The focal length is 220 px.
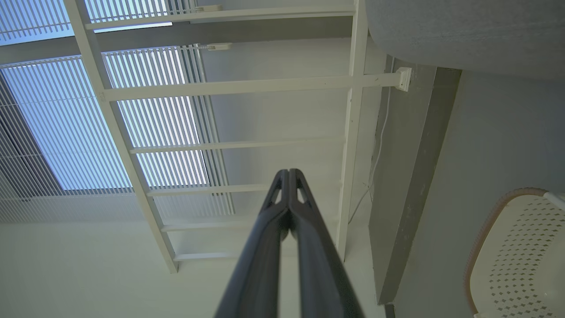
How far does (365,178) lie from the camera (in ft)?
3.101

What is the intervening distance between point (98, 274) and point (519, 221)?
156.3cm

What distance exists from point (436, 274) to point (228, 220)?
0.880m

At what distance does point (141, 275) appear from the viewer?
101.9cm

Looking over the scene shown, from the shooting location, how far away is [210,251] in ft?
3.457

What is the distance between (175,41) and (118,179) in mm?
753

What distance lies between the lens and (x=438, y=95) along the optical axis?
0.576m

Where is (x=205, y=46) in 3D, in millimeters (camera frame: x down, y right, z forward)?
(-383, -259, 725)

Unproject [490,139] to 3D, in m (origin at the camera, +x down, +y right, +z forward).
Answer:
(-0.042, 0.449, 0.448)

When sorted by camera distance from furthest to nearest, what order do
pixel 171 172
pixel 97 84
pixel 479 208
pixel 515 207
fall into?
pixel 171 172, pixel 97 84, pixel 479 208, pixel 515 207

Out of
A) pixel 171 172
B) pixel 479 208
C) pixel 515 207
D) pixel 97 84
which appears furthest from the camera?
pixel 171 172

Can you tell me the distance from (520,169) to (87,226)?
1.754 meters

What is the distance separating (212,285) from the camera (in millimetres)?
991

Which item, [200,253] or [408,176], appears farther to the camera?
[200,253]

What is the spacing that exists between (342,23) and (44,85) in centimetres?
116.1

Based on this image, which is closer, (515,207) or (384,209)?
(515,207)

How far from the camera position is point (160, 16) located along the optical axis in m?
0.660

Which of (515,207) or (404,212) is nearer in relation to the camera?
(515,207)

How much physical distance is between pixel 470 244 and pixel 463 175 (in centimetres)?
17.2

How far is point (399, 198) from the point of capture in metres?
0.803

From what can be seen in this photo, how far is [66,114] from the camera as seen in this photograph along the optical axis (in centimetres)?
88.0

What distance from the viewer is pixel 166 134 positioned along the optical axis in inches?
34.70

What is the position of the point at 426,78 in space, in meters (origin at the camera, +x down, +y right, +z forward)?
(-0.223, 0.399, 0.588)
